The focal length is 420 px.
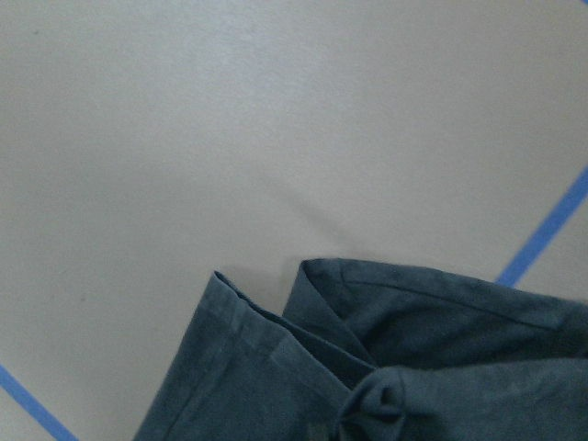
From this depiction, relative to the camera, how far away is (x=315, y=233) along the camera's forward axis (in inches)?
9.69

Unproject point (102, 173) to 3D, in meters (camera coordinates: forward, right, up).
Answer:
(0.267, -0.121, 0.029)

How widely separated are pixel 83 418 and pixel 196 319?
0.315ft

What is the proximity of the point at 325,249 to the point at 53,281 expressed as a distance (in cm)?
17.1

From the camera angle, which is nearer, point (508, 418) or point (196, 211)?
point (508, 418)

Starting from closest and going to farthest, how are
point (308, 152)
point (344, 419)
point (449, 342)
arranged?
point (344, 419)
point (449, 342)
point (308, 152)

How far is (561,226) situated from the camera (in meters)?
0.23

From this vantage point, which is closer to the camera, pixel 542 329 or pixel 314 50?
pixel 542 329

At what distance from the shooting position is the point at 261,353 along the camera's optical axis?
0.24 m

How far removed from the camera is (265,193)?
25.1cm

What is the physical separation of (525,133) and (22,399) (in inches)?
13.39

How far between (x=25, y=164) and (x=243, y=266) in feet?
0.53

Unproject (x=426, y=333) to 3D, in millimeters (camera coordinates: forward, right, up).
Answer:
(229, 71, -61)

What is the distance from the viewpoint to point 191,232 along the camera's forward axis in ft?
0.83

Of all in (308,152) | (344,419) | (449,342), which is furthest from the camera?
(308,152)

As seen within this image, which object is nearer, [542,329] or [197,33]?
[542,329]

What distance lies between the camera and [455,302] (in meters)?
0.23

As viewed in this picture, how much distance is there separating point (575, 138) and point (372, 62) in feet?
0.40

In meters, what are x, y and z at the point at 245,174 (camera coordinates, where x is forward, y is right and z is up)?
(0.254, -0.030, 0.027)

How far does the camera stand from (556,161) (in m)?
0.24

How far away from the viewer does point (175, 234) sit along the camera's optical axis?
255 millimetres

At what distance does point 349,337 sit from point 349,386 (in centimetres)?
2.6

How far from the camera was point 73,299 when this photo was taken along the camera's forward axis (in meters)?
0.26
